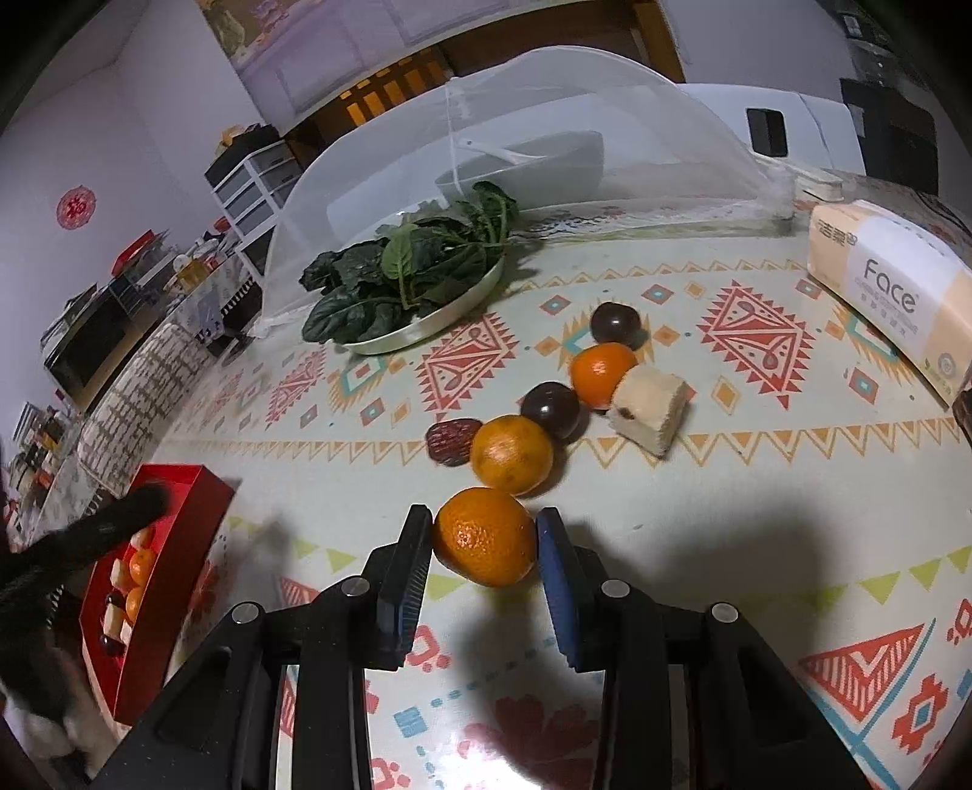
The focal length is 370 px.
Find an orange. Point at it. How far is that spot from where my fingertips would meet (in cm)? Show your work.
Where the fingertips would meet: pixel (483, 522), depth ≈ 12.9 cm
Orange: pixel (484, 536), depth ≈ 10.8 cm
Ahead = object depth − fingertip depth = 10.8 − 12.9 = -2.1 cm
Right of the fingertips ≈ 0.0 cm
Down from the fingertips ≈ -0.2 cm
Straight-line distance = √(ahead² + right² + down²) = √((-2.1)² + 0.0² + (-0.2)²) = 2.1 cm
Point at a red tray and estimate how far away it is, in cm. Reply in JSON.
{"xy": [197, 500], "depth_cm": 21.7}
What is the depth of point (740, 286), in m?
0.188
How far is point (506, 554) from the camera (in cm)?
10.8
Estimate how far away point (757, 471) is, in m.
0.120
